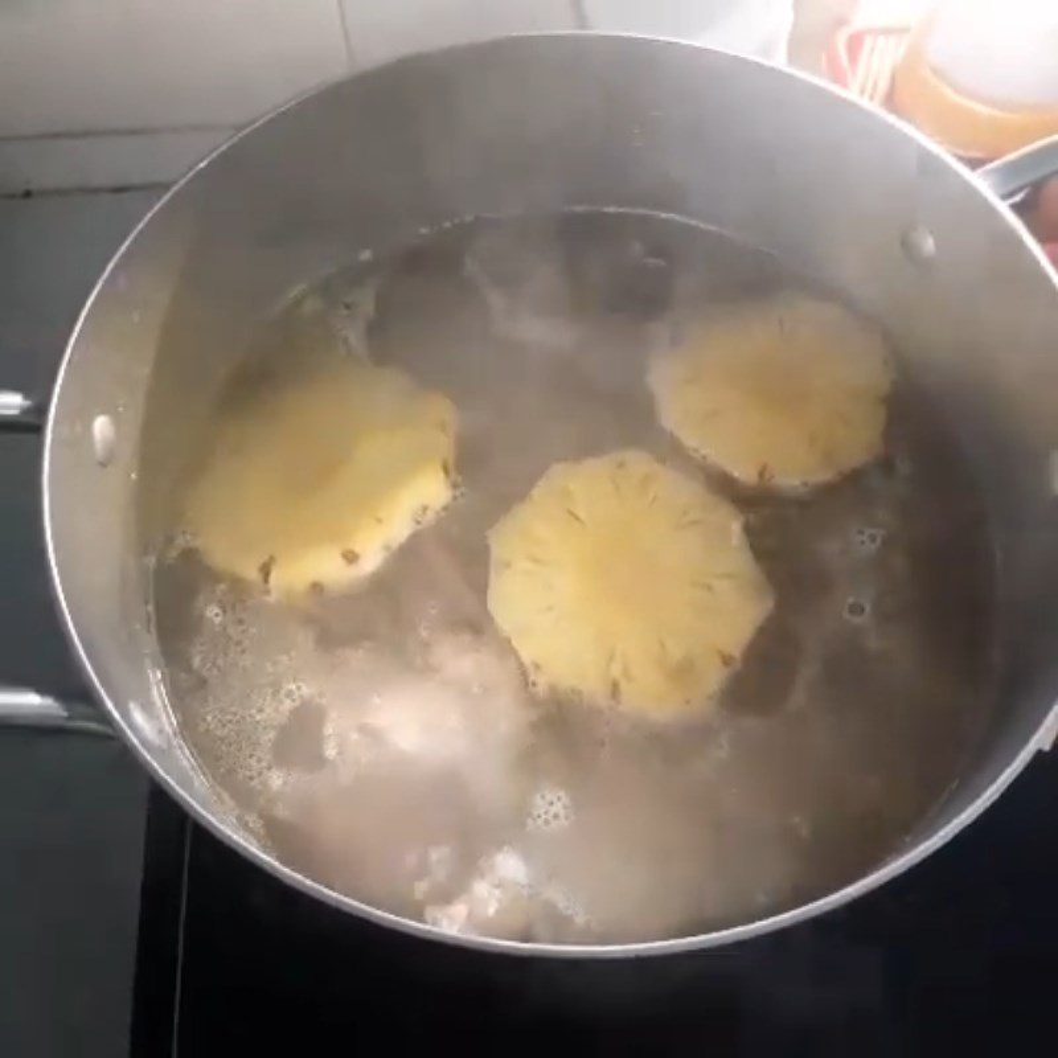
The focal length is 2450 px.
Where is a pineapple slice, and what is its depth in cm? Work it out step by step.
Location: (626, 583)
Opposite edges: (496, 525), (747, 644)
Apparent size = sqrt((747 - 496)**2 + (644 - 525)**2) = 278 px
Real size ~ 8.5 cm
Distance = focal length * real size / apparent size = 2450 * 8.5 / 278 = 74.9 cm
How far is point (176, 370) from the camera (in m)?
0.79
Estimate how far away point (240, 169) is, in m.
0.75
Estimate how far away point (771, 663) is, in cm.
75.0
